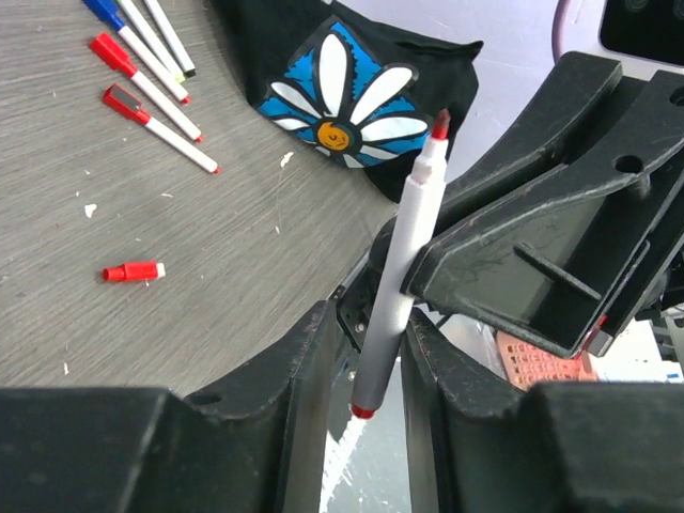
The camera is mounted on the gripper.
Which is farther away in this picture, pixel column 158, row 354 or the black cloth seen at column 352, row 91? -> the black cloth seen at column 352, row 91
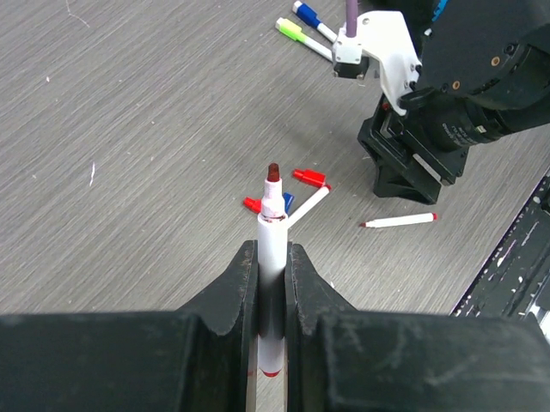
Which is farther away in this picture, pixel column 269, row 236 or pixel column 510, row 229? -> pixel column 510, row 229
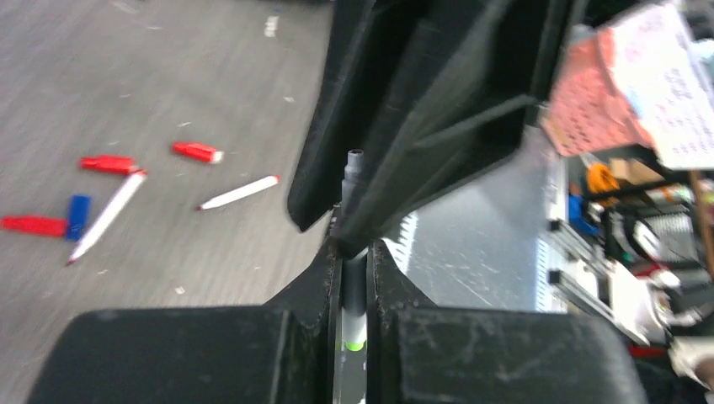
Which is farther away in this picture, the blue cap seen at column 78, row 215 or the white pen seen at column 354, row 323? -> the blue cap
